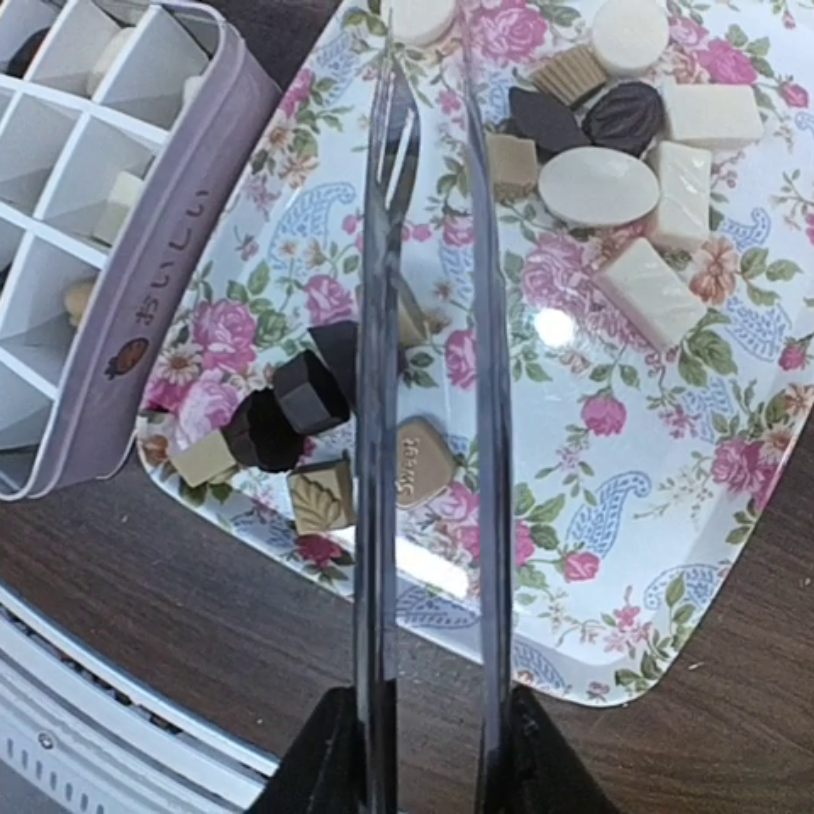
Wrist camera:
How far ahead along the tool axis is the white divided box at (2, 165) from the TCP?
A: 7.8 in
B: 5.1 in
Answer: B
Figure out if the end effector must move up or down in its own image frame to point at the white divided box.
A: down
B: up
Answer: B
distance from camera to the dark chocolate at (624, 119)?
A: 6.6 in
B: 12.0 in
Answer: A
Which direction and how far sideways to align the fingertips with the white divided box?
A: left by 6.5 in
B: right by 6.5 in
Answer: A
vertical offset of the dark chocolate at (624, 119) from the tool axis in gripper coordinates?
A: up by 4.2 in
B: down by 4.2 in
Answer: A
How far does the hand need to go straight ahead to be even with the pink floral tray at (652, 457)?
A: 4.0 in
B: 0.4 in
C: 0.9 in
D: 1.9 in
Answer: A
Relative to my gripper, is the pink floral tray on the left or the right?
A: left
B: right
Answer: B
